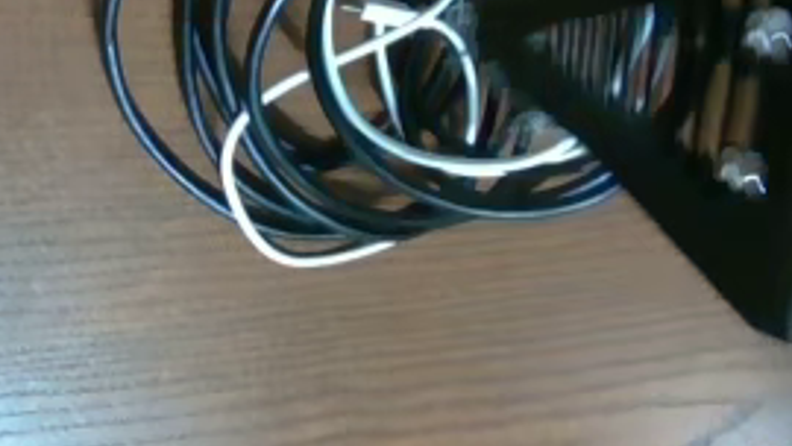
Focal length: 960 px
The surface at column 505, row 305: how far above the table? 0.0 centimeters
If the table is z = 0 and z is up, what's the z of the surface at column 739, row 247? 16.1 centimeters
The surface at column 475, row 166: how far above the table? 3.2 centimeters
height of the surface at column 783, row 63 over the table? 16.6 centimeters
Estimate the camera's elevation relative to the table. 25.8 centimeters
